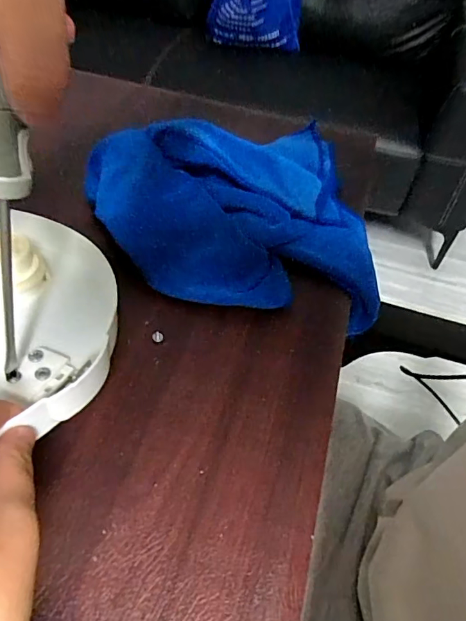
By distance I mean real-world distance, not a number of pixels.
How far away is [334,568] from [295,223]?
0.992 feet

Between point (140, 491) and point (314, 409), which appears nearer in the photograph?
point (140, 491)

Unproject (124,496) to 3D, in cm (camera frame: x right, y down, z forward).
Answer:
(-5.8, 10.0, 24.6)

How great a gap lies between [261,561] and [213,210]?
0.788 feet

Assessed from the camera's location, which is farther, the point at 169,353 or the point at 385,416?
the point at 385,416

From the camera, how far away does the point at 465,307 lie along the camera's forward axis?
4.892 feet

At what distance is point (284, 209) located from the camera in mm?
381

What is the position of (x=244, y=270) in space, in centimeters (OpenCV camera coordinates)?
(0.8, -2.9, 33.6)

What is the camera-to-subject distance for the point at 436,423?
1.172 meters

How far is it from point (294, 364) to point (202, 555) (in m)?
0.130

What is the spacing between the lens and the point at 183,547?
0.233m

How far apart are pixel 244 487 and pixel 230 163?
248mm

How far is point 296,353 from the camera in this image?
0.315 meters

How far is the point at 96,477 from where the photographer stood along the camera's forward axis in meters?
0.250

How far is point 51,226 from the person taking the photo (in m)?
0.324

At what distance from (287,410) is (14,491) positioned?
6.57 inches

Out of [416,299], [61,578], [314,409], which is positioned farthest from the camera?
[416,299]

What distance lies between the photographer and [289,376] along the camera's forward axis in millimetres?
303

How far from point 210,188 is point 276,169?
70mm

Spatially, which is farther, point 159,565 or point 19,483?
point 159,565

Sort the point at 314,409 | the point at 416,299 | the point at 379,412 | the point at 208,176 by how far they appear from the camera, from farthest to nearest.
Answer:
the point at 416,299, the point at 379,412, the point at 208,176, the point at 314,409

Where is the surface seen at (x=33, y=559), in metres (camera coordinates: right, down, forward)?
(-0.064, 0.080, 0.148)

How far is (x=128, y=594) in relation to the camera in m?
0.218
